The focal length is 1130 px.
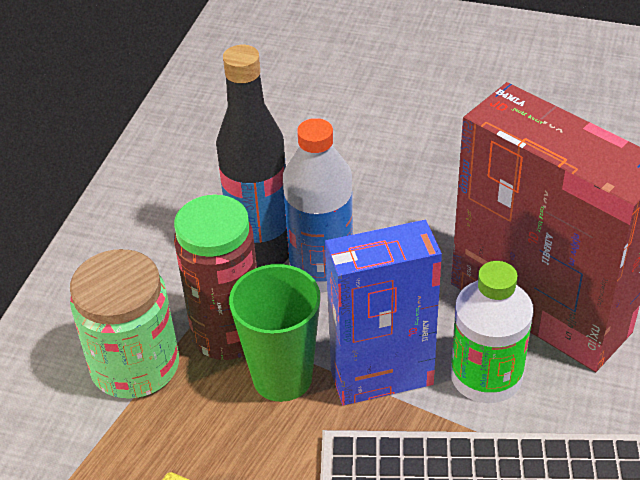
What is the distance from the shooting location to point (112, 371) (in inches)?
37.24

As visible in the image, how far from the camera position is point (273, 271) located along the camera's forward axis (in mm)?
939

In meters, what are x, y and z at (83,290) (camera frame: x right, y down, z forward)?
(-0.191, 0.041, 0.914)

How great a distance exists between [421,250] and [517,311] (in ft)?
0.334

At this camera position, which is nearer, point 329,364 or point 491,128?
point 491,128

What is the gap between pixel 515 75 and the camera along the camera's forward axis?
1.273 metres

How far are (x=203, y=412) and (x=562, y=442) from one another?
0.300m

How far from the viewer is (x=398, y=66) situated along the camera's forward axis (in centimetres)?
129.2

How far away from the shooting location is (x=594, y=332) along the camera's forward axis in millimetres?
950

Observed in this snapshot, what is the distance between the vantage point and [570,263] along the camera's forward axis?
922 millimetres

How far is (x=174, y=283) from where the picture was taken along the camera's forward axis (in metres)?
1.071

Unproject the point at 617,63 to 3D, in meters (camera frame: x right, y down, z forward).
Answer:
(0.337, -0.200, 1.282)

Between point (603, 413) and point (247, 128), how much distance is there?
1.263 ft

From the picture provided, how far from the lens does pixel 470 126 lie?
913mm

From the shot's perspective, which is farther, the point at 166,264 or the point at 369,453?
the point at 166,264

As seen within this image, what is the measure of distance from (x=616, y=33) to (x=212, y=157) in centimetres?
50.1

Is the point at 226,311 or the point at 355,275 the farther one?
the point at 226,311
